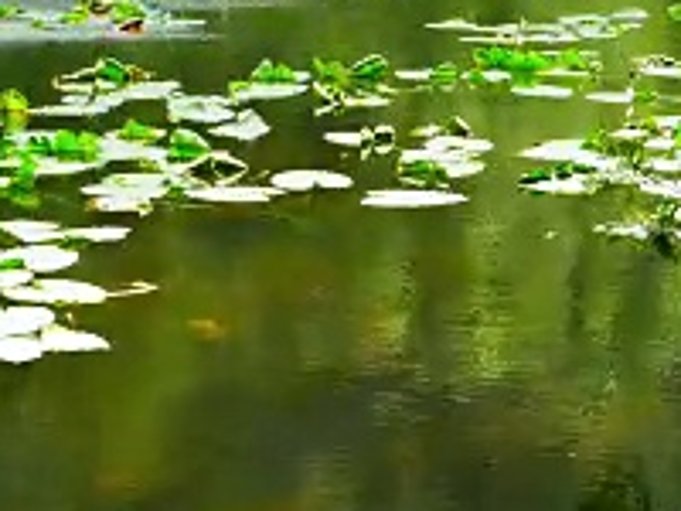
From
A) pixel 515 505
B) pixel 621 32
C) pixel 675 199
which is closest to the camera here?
pixel 515 505

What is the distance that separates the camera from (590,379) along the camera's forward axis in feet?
17.6

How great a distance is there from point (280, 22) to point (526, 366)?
5.83 meters

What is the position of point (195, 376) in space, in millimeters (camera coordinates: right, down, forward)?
(-398, 335, 5341)

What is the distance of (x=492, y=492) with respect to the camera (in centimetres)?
455

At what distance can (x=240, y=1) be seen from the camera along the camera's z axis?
11.7 metres

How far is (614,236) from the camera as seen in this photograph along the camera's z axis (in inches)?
264

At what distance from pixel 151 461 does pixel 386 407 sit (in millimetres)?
727

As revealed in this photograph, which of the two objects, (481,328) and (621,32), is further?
(621,32)

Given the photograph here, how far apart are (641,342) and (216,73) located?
4.25m

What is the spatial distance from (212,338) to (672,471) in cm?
154

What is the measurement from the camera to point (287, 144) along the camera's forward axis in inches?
314

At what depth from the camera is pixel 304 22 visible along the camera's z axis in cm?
1102

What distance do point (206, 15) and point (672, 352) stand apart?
20.2 feet

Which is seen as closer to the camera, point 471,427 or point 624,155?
point 471,427

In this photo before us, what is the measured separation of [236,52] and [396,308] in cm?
431

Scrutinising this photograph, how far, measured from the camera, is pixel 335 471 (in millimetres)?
4671

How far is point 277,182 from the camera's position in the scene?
733 cm

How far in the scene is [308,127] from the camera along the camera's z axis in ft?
27.3

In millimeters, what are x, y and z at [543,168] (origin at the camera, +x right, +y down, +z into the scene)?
(792, -339, 7507)

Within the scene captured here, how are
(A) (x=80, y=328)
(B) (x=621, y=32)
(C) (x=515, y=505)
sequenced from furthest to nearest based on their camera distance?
(B) (x=621, y=32)
(A) (x=80, y=328)
(C) (x=515, y=505)

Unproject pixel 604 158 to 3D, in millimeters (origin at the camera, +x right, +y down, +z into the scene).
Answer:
(1042, -383, 7575)

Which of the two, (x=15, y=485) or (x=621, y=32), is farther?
(x=621, y=32)
